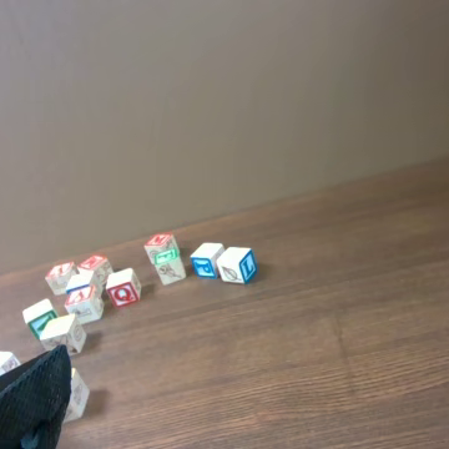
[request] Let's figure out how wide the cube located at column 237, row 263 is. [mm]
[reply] 43 millimeters.
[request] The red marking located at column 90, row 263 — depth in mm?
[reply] 525 millimeters.
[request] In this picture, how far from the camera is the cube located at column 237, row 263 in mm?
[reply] 446 millimeters.
